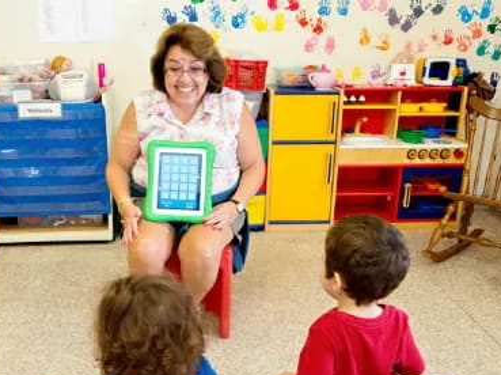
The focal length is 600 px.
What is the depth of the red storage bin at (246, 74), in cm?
312.9
